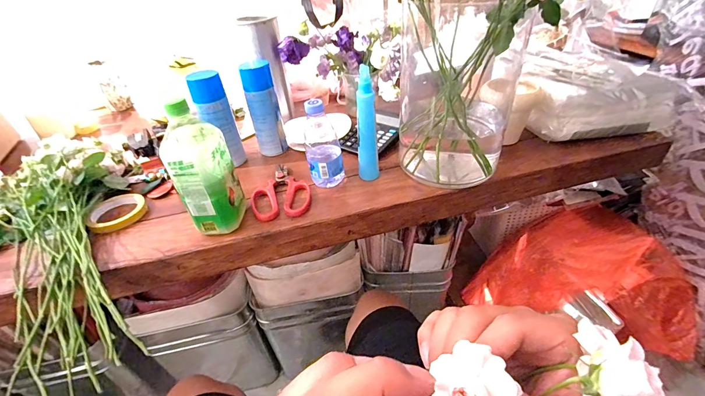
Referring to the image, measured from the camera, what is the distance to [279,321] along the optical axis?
33.76 inches

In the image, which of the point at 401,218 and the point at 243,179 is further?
the point at 243,179

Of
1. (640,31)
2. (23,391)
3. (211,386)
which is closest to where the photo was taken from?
(211,386)

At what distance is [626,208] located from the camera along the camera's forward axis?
1168 millimetres

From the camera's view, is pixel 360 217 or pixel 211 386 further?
pixel 211 386

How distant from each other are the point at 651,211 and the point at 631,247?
206 millimetres

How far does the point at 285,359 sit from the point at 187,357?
292 millimetres

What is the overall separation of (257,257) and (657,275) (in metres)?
1.09

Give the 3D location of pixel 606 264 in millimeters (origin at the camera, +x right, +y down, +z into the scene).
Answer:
(752, 196, 967)

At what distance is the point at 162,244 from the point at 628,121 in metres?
0.93

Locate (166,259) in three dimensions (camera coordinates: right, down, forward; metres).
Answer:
(-0.291, 0.096, 0.510)

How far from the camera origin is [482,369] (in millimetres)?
158

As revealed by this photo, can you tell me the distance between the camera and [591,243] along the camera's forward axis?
1.01 metres

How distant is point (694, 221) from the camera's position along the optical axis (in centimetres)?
96.5

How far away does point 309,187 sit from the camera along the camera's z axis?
625 mm

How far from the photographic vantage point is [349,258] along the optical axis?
0.82 metres

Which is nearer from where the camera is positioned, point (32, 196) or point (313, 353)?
point (32, 196)

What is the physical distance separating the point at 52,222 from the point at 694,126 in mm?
1514

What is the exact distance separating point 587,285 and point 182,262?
3.273 ft

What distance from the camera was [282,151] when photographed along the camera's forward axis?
2.432ft

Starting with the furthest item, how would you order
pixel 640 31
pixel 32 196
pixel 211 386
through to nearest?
1. pixel 640 31
2. pixel 211 386
3. pixel 32 196

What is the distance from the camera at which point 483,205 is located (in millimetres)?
643

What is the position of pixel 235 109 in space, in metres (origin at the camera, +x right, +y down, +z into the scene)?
(-0.343, -0.260, 0.954)
